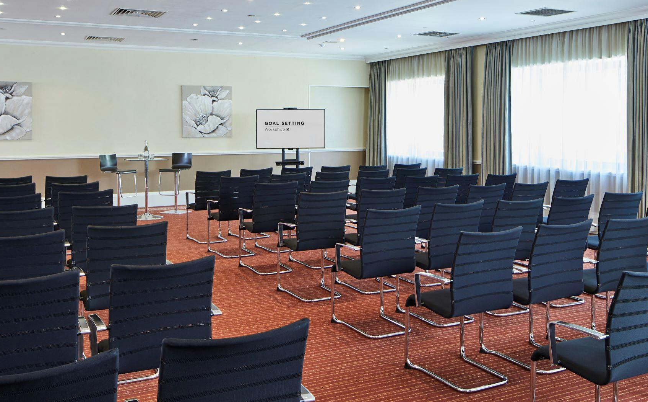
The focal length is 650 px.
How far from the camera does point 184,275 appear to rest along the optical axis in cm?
307

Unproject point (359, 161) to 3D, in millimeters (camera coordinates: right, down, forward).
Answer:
(919, -1020, 16912)

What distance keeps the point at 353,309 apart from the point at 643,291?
3236mm

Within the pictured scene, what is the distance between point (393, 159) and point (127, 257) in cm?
1200

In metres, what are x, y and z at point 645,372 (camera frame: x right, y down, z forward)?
(1.47, 0.78, 2.94)

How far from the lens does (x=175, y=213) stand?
40.3 ft

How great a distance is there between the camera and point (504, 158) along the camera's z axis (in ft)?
40.3

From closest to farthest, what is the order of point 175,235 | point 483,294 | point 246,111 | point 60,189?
1. point 483,294
2. point 60,189
3. point 175,235
4. point 246,111

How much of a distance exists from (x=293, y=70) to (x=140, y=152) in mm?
4102

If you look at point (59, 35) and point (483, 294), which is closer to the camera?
point (483, 294)

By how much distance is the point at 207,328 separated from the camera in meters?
3.17

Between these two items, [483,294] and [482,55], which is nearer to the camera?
[483,294]

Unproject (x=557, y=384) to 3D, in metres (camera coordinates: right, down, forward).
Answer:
(1.48, 1.16, 4.09)

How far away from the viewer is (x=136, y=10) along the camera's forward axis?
393 inches

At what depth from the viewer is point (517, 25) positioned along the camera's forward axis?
11.1 metres

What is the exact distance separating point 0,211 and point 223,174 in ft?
12.4

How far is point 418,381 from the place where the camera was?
417cm

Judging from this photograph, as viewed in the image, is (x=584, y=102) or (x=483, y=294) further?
(x=584, y=102)

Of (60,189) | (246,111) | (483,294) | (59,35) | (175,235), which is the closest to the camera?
(483,294)

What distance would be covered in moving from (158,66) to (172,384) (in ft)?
42.7

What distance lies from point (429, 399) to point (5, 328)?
92.0 inches

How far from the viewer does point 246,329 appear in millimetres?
5301

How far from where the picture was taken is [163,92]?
14.3 meters
